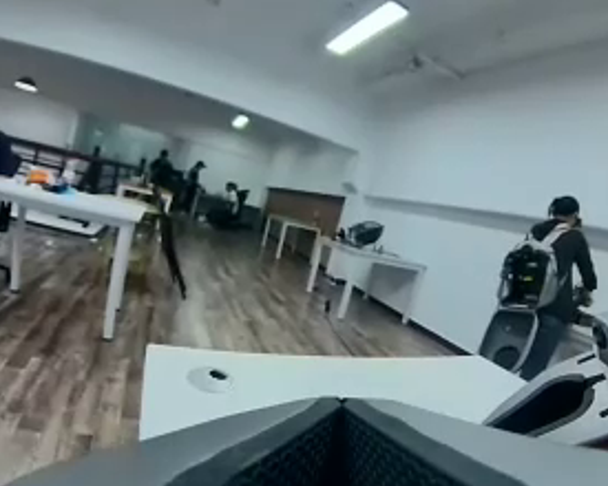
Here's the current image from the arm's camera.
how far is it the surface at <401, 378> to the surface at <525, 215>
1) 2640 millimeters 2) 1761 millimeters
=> 1
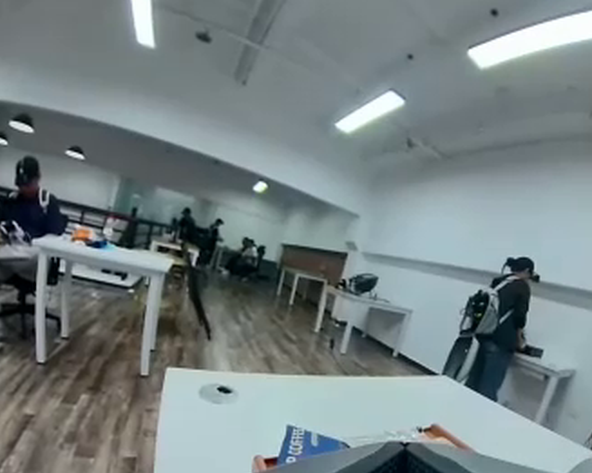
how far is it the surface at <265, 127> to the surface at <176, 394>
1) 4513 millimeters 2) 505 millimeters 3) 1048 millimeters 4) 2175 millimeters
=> 1
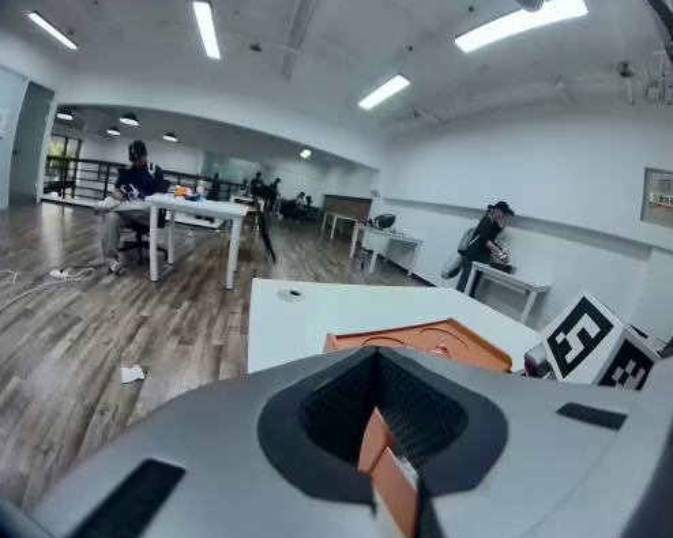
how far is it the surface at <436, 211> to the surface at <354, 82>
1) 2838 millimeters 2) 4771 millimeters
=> 1
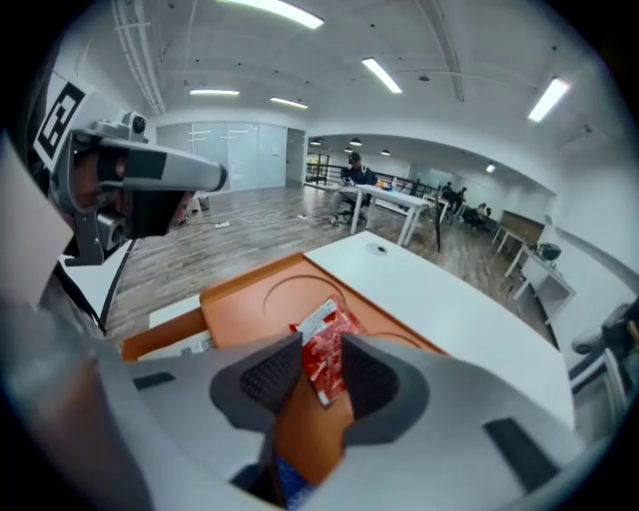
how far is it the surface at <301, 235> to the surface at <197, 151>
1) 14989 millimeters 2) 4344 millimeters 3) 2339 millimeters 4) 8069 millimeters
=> 2
